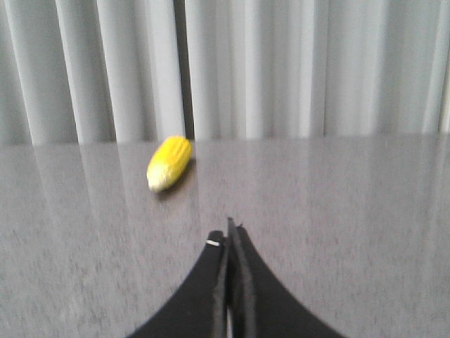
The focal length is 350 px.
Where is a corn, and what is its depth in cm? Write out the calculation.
Pixel: (169, 161)
Edge pixels: (153, 154), (182, 172)
Apparent size = √((182 - 153)² + (172 - 154)²) = 34 px
Actual size ≈ 5.0 cm
Depth = focal length × actual size / apparent size = 350 × 5.0 / 34 = 51.5 cm
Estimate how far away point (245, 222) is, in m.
0.391
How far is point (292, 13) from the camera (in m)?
0.675
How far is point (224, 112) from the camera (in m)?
0.756
